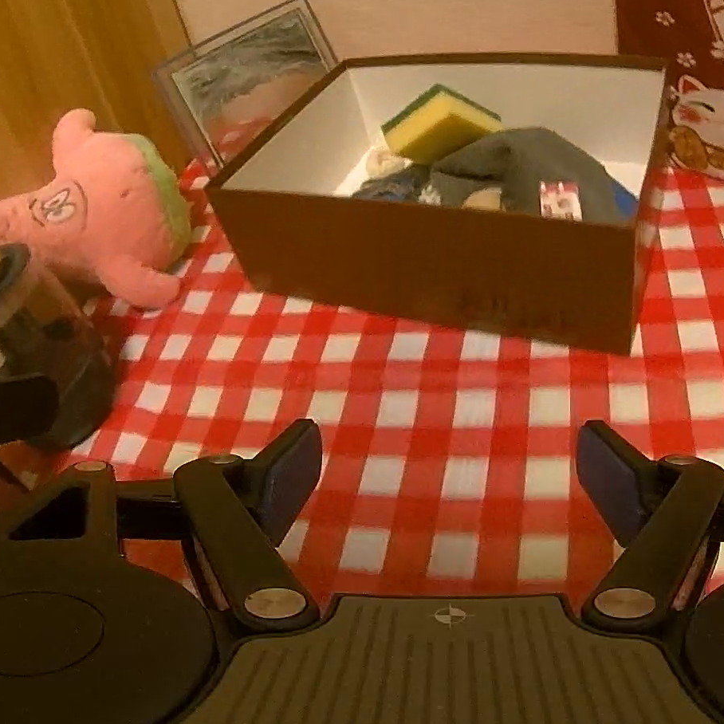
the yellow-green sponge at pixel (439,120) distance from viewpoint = 49.0 cm.
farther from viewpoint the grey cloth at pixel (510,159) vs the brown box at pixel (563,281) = The grey cloth.
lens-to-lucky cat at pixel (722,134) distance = 48.5 cm.
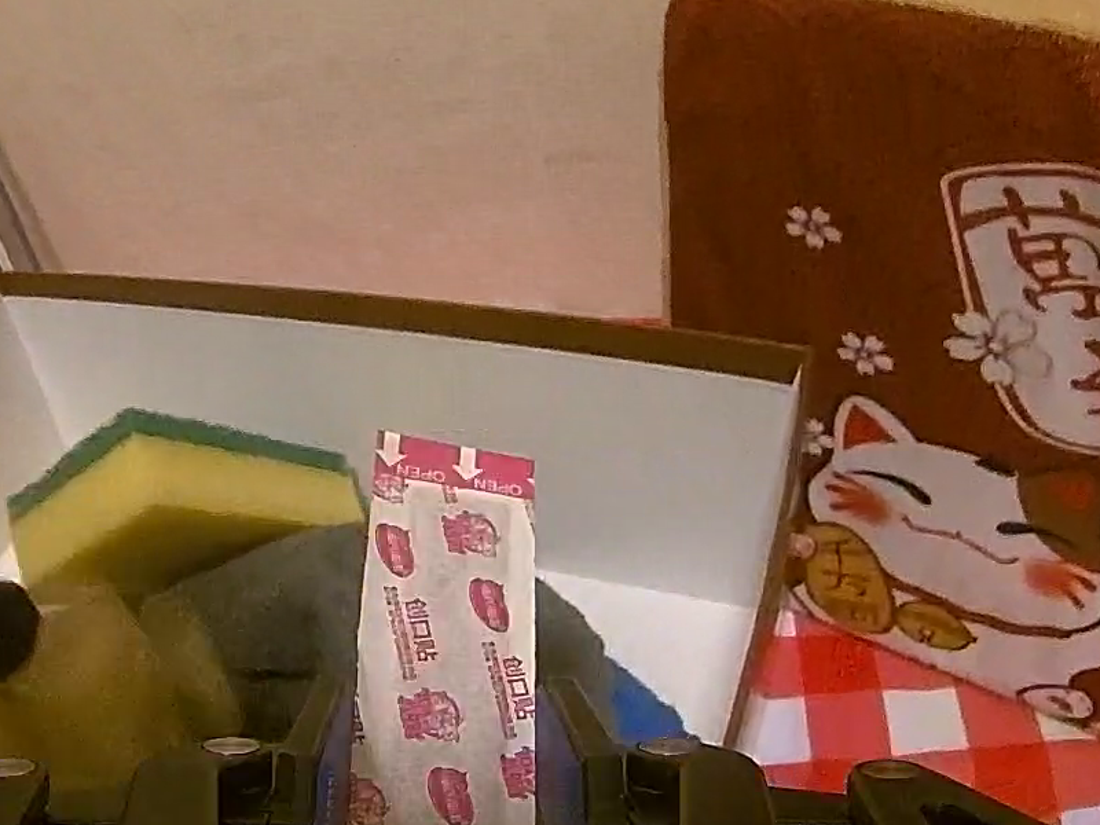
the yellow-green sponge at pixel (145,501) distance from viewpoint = 29.6 cm.
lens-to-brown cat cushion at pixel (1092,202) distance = 21.0 cm.
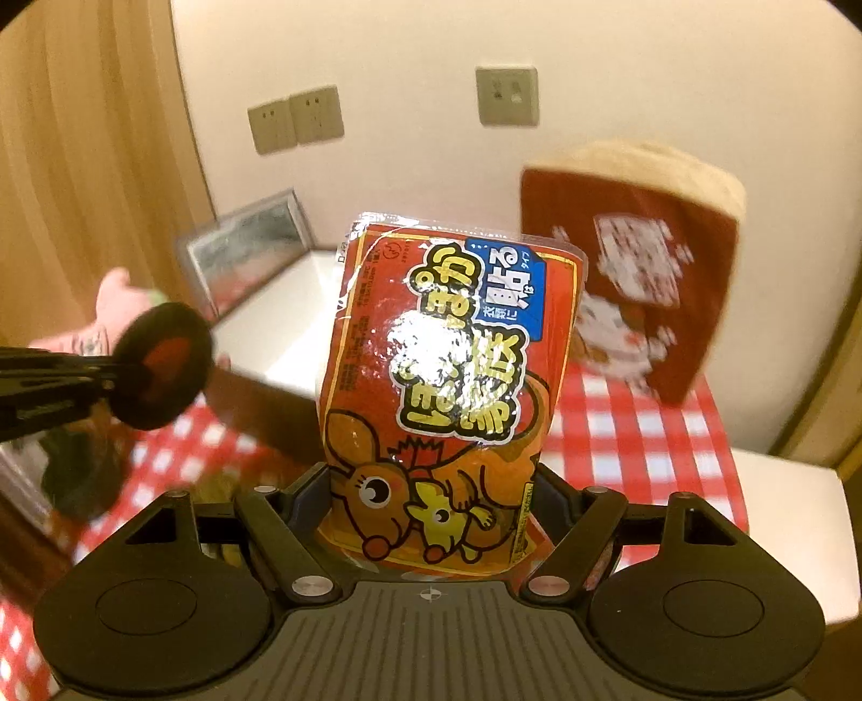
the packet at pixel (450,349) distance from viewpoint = 13.4 cm.
